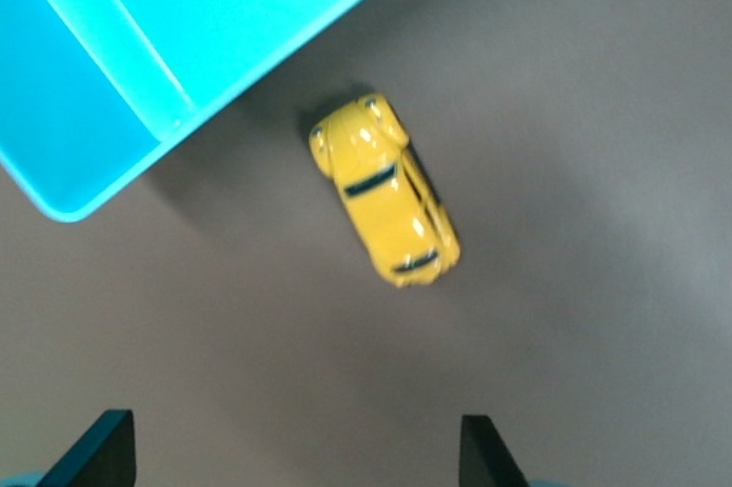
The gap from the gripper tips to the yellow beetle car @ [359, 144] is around 6.5 inches.
